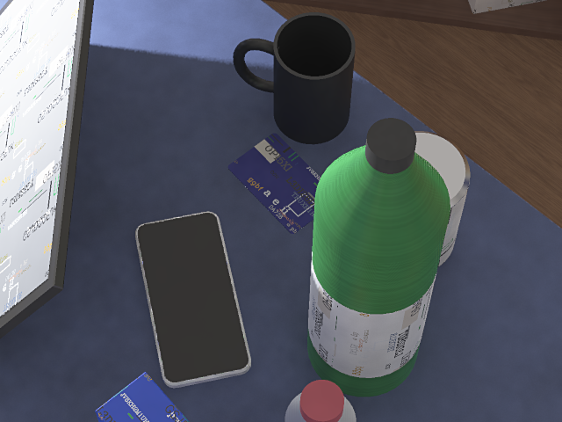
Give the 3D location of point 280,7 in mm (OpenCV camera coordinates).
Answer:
(-1, -323, 2218)

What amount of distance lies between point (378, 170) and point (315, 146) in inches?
14.02

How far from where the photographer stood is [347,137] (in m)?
1.20

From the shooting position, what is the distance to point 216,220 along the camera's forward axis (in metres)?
1.15

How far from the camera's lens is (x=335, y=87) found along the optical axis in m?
1.13

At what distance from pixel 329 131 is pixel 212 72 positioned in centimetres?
12.5

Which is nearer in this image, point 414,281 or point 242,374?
point 414,281

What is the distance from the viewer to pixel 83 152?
46.99 inches

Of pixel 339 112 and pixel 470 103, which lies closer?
pixel 339 112

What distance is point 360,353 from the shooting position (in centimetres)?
101.4

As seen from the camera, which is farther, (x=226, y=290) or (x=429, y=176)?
(x=226, y=290)

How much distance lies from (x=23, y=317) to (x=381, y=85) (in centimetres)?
124.9

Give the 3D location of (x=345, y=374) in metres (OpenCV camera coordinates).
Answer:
(0.049, 0.123, 1.055)

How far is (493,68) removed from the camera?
7.102 ft

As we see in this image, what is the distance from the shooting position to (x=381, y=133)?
0.84 metres

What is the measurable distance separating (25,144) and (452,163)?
1.064 ft

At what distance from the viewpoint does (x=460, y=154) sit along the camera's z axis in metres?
1.07
